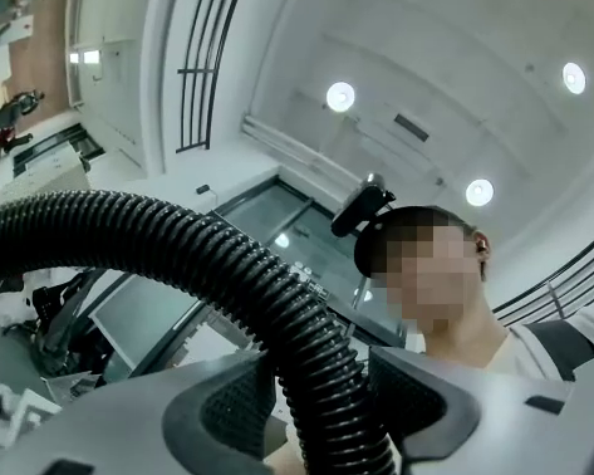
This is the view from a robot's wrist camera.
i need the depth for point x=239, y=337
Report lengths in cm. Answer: 185.6 cm
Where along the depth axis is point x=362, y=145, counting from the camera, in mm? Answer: 3487 mm
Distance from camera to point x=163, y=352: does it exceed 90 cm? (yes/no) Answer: yes
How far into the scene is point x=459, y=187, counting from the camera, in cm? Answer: 291.1 cm
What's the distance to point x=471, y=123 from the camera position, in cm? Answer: 231.4 cm
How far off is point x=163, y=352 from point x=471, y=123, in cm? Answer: 547.3 cm
